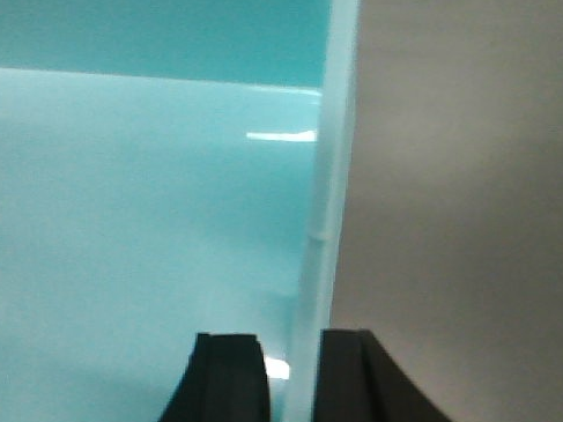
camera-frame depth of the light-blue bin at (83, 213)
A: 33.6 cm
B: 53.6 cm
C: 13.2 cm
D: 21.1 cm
D: 21.1 cm
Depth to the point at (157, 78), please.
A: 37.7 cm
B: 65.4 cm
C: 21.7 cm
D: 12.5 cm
C: 21.7 cm
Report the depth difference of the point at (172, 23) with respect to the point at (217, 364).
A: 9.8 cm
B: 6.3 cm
A: 9.8 cm
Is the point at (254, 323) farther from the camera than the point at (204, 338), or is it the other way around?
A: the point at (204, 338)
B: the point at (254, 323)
B: the point at (254, 323)
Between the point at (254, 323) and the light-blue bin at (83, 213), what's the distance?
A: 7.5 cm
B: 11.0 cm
A: 7.5 cm
